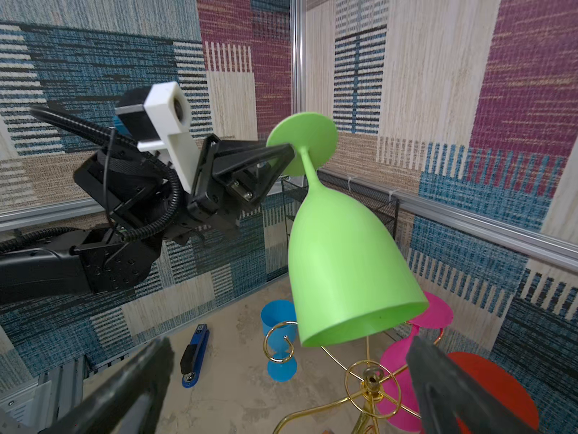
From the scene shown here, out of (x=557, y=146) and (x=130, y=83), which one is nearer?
(x=557, y=146)

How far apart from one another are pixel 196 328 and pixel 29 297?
20.75 inches

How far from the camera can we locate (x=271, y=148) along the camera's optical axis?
0.776 feet

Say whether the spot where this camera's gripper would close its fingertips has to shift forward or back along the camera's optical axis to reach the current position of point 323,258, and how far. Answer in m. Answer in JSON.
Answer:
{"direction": "forward", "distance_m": 0.048}

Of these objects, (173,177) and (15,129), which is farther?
(15,129)

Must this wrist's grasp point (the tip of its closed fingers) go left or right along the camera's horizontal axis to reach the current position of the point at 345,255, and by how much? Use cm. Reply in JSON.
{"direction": "right", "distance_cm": 3.3}

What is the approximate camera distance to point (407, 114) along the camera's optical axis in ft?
1.756

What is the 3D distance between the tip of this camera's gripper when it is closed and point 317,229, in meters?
0.077

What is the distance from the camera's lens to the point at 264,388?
58.2 cm

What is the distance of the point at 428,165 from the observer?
532mm

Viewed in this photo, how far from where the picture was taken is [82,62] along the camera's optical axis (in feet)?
1.626

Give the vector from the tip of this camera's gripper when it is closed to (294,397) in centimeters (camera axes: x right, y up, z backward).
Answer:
(1.5, -33.5, -46.6)

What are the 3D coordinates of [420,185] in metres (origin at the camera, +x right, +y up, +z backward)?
(0.303, 0.068, -0.559)

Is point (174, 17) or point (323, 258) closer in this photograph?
point (323, 258)

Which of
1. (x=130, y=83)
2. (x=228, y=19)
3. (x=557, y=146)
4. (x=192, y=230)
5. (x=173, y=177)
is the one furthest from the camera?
(x=228, y=19)

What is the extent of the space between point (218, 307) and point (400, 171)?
72.6 cm

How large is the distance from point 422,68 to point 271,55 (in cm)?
42.9

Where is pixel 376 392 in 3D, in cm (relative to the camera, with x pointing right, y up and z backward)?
(9.3, -17.4, -26.1)

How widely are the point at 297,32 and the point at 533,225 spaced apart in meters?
0.730

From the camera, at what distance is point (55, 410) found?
1.824 feet

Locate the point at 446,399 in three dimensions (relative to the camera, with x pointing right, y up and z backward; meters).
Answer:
(0.048, -0.051, -0.074)

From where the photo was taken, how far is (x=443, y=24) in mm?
434

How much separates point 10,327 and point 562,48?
1139mm

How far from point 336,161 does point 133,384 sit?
0.736 meters

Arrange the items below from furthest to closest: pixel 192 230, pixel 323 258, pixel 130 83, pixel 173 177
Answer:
pixel 130 83 → pixel 192 230 → pixel 173 177 → pixel 323 258

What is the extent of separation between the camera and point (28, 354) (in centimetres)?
60.1

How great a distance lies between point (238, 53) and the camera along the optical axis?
26.15 inches
